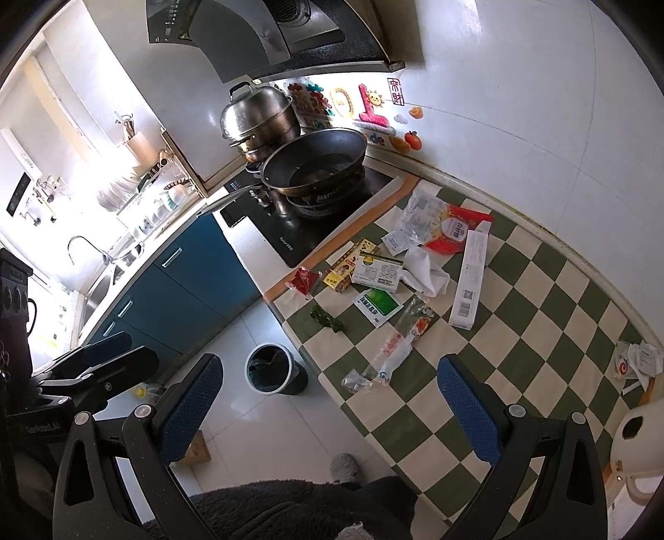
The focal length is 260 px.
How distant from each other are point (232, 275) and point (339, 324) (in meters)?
1.040

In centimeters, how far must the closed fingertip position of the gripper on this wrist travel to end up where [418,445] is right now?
35.2

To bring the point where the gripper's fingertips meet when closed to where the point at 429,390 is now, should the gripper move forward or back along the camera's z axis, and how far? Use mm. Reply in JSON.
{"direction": "forward", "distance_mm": 261}

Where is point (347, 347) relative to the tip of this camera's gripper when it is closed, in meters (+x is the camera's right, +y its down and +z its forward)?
(0.032, 0.092, 0.354)

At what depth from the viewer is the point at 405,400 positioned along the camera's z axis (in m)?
0.395

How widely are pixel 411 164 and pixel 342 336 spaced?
1.722 ft

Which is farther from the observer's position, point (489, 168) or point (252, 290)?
point (252, 290)

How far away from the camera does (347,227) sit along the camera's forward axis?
2.135ft

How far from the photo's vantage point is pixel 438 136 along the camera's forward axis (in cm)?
51.9

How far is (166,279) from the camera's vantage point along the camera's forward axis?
3.624 feet

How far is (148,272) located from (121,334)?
1.094 m

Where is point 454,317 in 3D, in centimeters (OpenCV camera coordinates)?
(22.0, 6.4, 41.6)

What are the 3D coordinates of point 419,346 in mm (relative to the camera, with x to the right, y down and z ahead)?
(162, 119, 440)

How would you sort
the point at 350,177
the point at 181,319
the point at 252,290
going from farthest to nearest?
1. the point at 252,290
2. the point at 181,319
3. the point at 350,177

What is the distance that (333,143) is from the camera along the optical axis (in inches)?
28.58

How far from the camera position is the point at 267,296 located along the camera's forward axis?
61.3cm

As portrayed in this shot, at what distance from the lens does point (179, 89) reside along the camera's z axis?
69.8 cm

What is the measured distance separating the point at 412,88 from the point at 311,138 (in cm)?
37.4

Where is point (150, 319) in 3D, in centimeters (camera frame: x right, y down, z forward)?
(-100.4, 21.3, 114.6)

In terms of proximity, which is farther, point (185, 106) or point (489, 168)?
point (185, 106)

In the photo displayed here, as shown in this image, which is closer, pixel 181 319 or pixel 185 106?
pixel 185 106

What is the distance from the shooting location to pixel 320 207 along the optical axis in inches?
26.57

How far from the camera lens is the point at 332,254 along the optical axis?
0.618 meters

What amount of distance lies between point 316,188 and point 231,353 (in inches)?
47.94

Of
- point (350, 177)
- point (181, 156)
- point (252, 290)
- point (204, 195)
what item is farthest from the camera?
point (252, 290)

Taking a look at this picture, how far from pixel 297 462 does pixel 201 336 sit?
0.964 m

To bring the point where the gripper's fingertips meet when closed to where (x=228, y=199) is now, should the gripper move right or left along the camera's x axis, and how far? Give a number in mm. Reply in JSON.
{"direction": "left", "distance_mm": 287}
